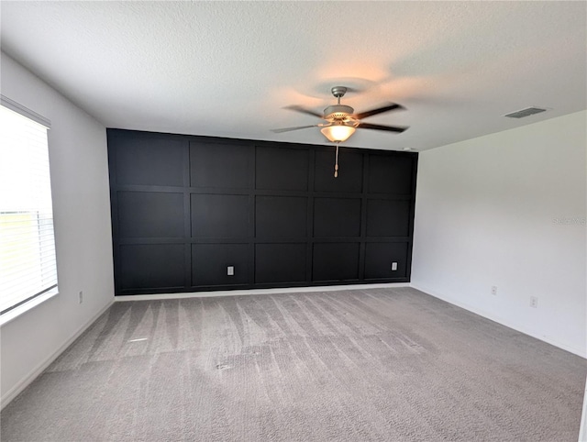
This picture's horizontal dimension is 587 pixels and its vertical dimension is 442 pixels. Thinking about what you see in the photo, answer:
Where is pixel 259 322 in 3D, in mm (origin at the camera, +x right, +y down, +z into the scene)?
(-419, 1236, 3324)

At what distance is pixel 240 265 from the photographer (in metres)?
4.36

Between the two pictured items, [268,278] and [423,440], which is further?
[268,278]

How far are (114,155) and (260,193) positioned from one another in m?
2.10

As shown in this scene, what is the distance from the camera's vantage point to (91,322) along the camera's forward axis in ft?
10.3

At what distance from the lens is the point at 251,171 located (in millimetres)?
4309

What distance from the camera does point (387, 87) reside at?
2221mm

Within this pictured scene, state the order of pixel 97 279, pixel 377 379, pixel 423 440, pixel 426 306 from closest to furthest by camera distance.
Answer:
pixel 423 440 → pixel 377 379 → pixel 97 279 → pixel 426 306

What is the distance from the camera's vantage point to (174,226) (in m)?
4.09

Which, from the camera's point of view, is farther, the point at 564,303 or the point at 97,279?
the point at 97,279

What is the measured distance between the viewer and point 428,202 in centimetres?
469

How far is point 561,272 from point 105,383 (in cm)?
442

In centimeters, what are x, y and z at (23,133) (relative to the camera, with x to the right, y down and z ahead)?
(-204, -66, 206)

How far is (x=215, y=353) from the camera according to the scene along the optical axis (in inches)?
102

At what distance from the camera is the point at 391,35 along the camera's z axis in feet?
5.06

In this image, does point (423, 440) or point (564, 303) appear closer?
point (423, 440)

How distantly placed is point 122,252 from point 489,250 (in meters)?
5.12

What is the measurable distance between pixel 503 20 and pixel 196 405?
9.70ft

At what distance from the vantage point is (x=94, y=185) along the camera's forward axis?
10.9 feet

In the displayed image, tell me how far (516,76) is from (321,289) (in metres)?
3.66

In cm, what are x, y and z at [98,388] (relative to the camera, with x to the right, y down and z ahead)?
(-148, 127, 207)

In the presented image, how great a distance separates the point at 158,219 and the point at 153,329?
163cm

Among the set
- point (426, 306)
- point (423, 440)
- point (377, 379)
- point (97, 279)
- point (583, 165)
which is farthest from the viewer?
point (426, 306)
